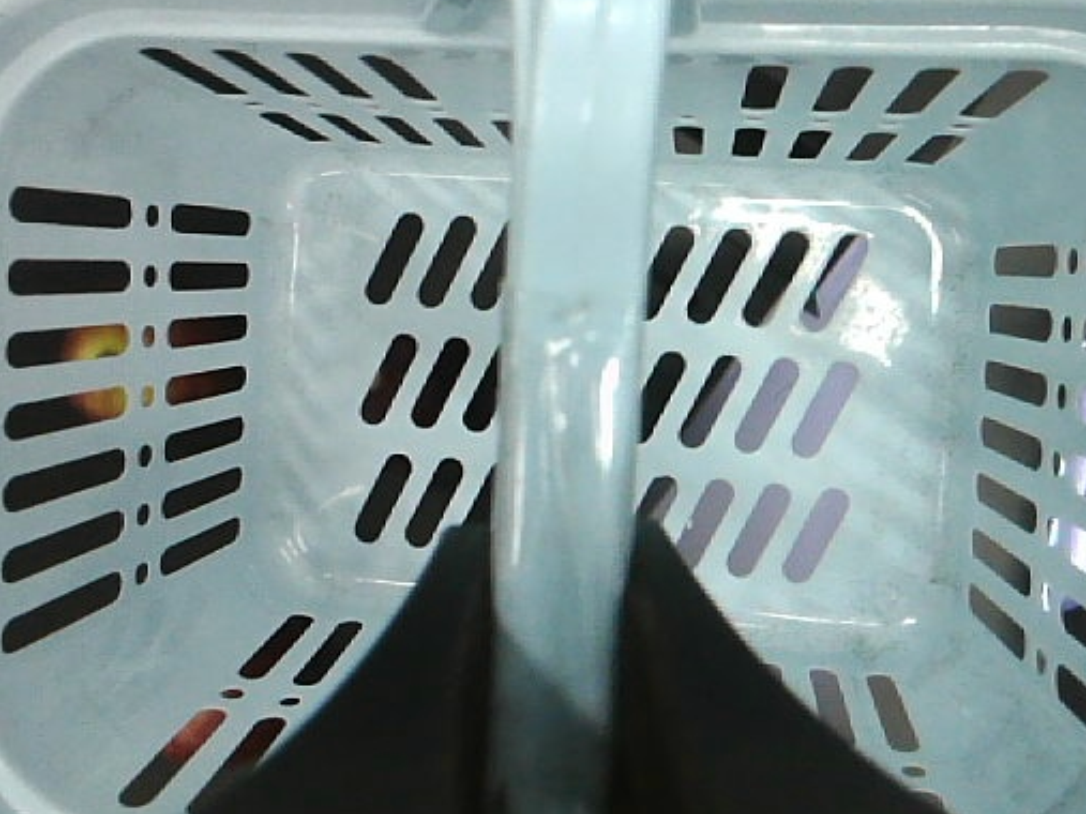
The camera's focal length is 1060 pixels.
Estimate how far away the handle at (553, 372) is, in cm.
9.4
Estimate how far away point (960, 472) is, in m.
0.317
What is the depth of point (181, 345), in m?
0.314
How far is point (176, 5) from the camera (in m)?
0.212
